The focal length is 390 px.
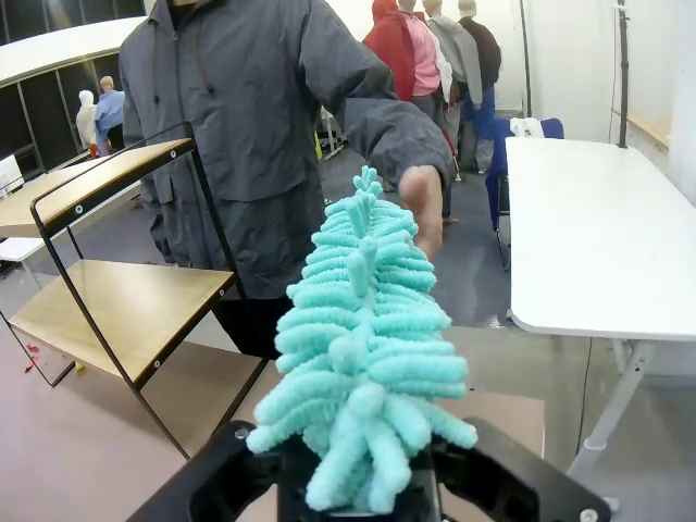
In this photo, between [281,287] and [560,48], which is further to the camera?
[560,48]

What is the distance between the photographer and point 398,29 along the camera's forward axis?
6.061 ft

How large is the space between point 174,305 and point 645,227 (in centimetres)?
96.8

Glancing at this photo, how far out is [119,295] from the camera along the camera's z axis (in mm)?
492

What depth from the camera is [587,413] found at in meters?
1.209

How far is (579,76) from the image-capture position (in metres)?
2.570

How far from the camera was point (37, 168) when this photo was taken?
414.1 centimetres

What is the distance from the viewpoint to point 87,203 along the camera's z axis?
279mm

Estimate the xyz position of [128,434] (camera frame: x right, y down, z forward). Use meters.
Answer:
(-0.320, 0.236, 0.477)

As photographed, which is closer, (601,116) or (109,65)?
(601,116)

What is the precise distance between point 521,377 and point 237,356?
1235mm

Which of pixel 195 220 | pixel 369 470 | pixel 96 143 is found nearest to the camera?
pixel 369 470

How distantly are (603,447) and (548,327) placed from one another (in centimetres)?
51.8

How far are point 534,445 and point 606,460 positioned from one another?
1.063 metres

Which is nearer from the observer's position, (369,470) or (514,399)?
(369,470)

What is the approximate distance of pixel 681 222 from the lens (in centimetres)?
73.2

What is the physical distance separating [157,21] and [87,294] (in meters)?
0.481

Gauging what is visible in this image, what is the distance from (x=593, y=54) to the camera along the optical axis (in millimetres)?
2411

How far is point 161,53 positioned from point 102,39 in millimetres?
5764

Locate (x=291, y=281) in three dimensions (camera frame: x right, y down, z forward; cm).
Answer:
(-11.3, 1.7, 78.5)

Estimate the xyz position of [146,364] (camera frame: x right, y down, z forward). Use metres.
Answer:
(-0.209, 0.095, 0.362)

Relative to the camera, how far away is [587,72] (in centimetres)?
251.6

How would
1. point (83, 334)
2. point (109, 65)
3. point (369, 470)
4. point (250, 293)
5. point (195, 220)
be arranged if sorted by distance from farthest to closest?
1. point (109, 65)
2. point (250, 293)
3. point (195, 220)
4. point (83, 334)
5. point (369, 470)
